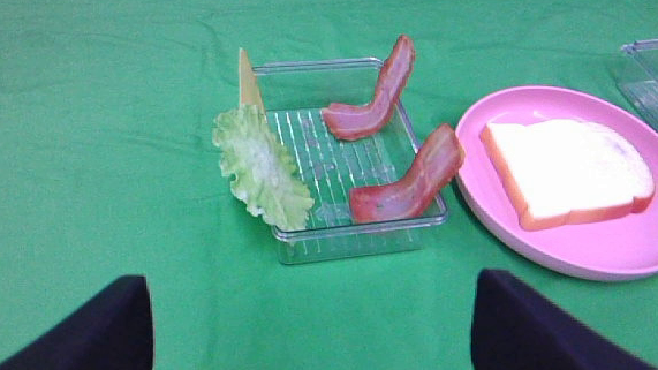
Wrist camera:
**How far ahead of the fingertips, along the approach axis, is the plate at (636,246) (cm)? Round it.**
31 cm.

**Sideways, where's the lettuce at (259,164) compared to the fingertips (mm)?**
33 mm left.

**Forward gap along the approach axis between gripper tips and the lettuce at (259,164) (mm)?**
295 mm.

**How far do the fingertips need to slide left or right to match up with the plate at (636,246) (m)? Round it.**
0.28 m right.

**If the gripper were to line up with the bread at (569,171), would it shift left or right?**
Right.

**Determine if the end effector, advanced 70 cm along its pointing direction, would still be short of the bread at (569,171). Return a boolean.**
False

